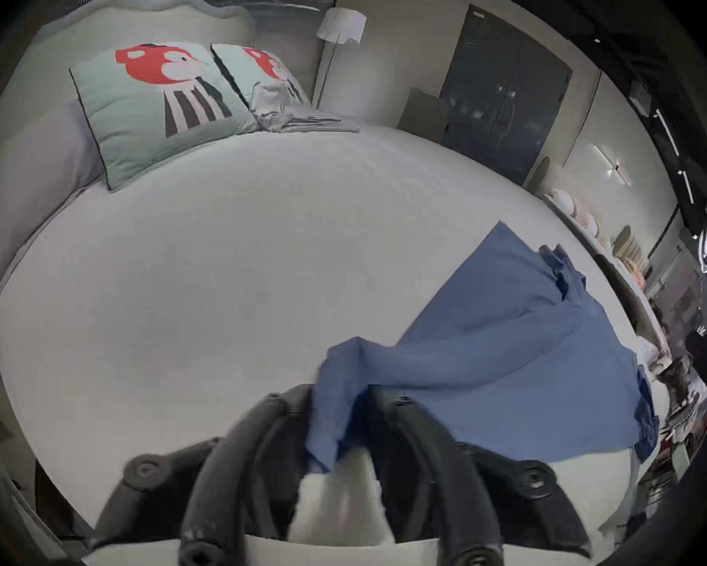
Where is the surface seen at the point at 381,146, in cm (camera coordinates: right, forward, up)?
(7.9, 55.8, 37.7)

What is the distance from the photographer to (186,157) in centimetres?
29.9

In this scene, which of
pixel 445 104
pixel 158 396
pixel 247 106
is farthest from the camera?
pixel 445 104

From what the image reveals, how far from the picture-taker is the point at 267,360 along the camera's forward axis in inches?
4.86

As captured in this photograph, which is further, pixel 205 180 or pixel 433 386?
pixel 205 180

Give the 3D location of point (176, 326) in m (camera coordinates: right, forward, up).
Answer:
(-0.117, 0.119, -0.028)

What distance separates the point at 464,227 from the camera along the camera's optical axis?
314 mm

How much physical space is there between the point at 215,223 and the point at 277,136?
1.280ft

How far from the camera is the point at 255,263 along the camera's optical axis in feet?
0.564

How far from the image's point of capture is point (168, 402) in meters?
0.088

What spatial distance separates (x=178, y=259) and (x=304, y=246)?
113 millimetres

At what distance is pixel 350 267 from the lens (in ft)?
0.632

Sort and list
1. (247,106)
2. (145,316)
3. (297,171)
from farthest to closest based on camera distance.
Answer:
(247,106) → (297,171) → (145,316)

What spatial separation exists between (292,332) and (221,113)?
0.498 m

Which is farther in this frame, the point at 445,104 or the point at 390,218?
the point at 445,104

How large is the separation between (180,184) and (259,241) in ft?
0.614

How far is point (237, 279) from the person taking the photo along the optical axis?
0.157 metres

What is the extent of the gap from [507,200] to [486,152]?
2348 mm

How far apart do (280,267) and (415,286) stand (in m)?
0.114

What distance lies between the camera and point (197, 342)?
118mm

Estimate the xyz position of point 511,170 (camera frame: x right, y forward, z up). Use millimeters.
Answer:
(1998, 2218, 1437)

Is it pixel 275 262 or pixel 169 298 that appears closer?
pixel 169 298

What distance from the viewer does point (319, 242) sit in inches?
8.10
